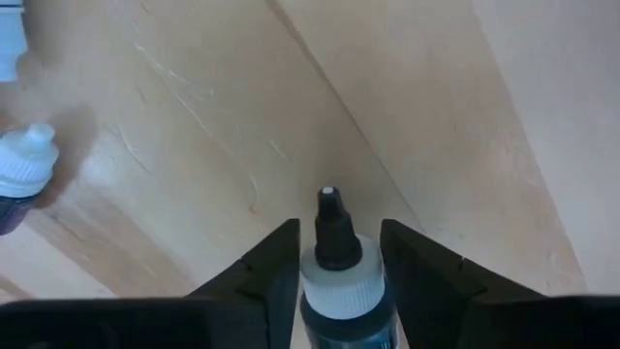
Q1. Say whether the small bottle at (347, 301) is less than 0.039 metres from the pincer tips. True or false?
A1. True

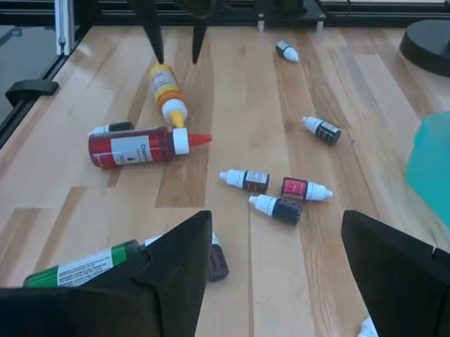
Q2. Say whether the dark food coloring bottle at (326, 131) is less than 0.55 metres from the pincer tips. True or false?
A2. True

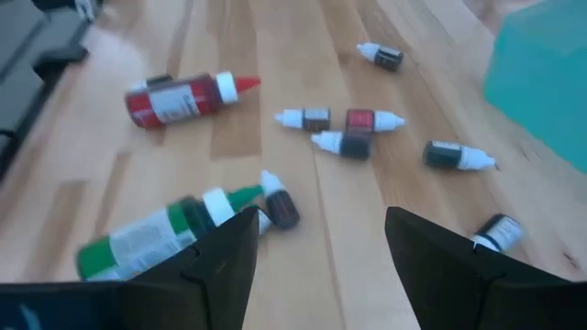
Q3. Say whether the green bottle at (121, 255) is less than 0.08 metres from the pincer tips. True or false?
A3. False

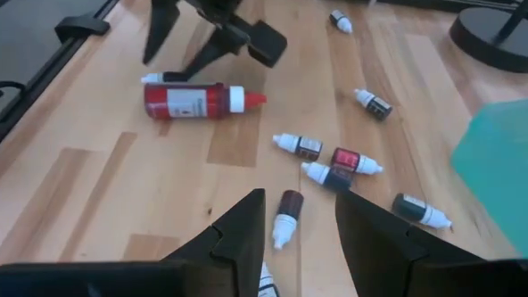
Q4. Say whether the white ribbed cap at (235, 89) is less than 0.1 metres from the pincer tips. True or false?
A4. False

